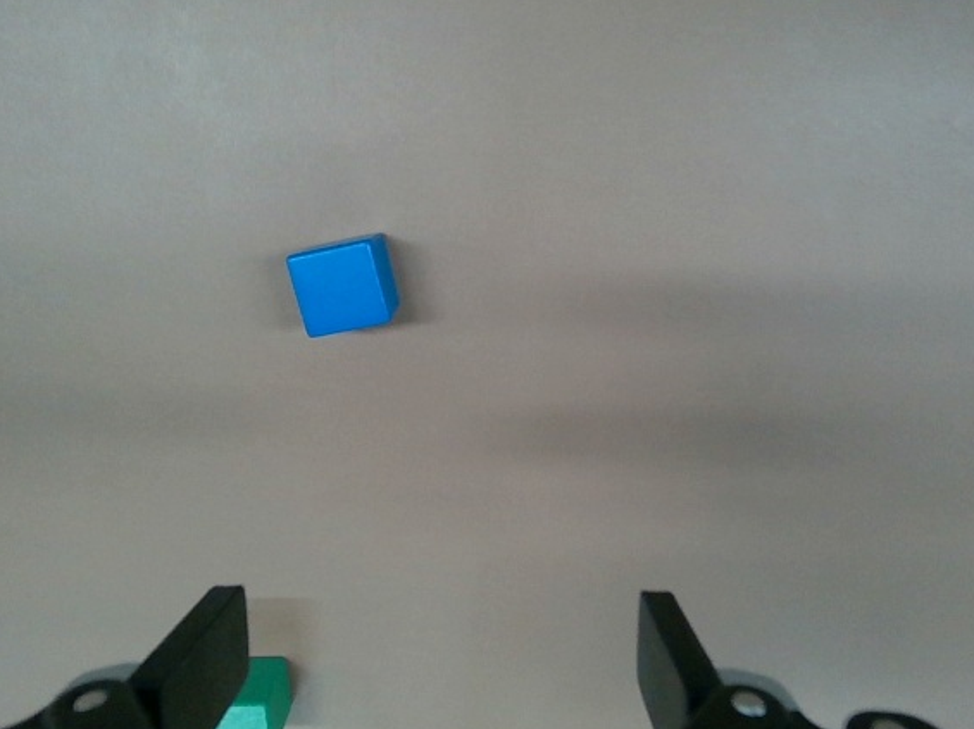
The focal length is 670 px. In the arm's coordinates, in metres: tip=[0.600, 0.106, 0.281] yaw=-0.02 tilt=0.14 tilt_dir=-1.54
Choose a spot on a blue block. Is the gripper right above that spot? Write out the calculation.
Blue block: pixel (343, 286)
Spot straight below the gripper: (469, 344)
Gap right in the picture ≈ -0.070 m
Gap up in the picture ≈ 0.047 m
Picture right, in the arm's axes = (cos(yaw), sin(yaw)) = (cos(-0.02), sin(-0.02)) = (1.000, -0.020)
Picture up, in the arm's axes = (-sin(yaw), cos(yaw)) = (0.020, 1.000)
Move = gap right * picture right + gap up * picture up = -0.070 * (1.000, -0.020) + 0.047 * (0.020, 1.000) = (-0.069, 0.048) m
Target = tip + move = (0.600, 0.106) + (-0.069, 0.048) = (0.531, 0.154) m
Distance to move = sqrt((-0.069)^2 + 0.048^2) = 0.084 m
Lined up (within 0.02 m)? 0.084 >= 0.02, so no
